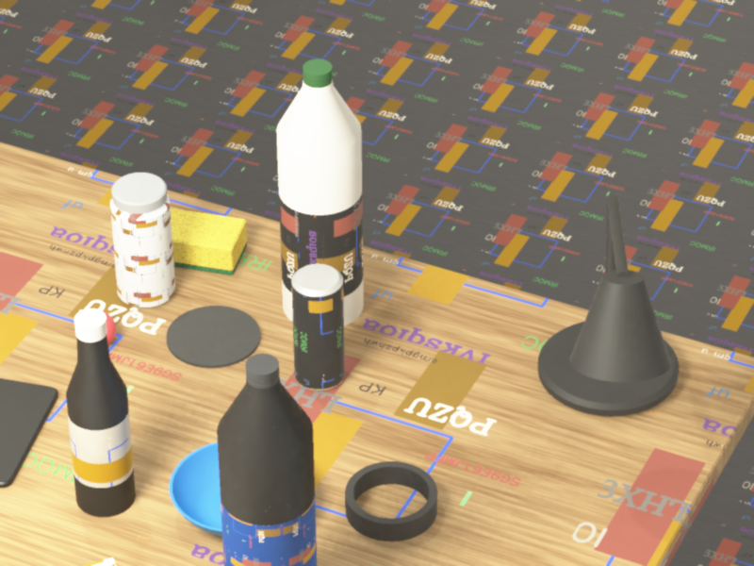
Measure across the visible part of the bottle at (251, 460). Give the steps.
Actual size ≈ 8.6 cm
Opposite edges: (218, 461), (313, 459)
Size in the image = √((313 − 218)² + (461 − 459)²) = 95 px
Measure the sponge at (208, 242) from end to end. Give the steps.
Actual size ≈ 8.3 cm
Opposite edges: (172, 237), (245, 248)
Size in the image = √((245 − 172)² + (248 − 237)²) = 74 px
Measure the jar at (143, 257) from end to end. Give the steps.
Actual size ≈ 15.1 cm
Opposite edges: (137, 172), (148, 307)
Size in the image = √((148 − 137)² + (307 − 172)²) = 135 px
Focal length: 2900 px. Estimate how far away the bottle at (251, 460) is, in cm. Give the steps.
Distance = focal length × actual size ÷ size in the image = 2900 × 8.6 ÷ 95 = 262.5 cm
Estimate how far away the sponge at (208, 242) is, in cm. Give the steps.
Distance = focal length × actual size ÷ size in the image = 2900 × 8.3 ÷ 74 = 325.3 cm
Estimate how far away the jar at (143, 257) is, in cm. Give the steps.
Distance = focal length × actual size ÷ size in the image = 2900 × 15.1 ÷ 135 = 324.4 cm
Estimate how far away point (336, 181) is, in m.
3.006
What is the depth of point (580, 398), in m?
3.005
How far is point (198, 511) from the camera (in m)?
2.890
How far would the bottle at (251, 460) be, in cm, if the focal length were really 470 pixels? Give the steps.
Distance = focal length × actual size ÷ size in the image = 470 × 8.6 ÷ 95 = 42.5 cm
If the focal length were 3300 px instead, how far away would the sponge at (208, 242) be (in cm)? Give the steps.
Distance = focal length × actual size ÷ size in the image = 3300 × 8.3 ÷ 74 = 370.1 cm
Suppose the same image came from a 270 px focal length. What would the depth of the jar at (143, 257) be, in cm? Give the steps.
Distance = focal length × actual size ÷ size in the image = 270 × 15.1 ÷ 135 = 30.2 cm
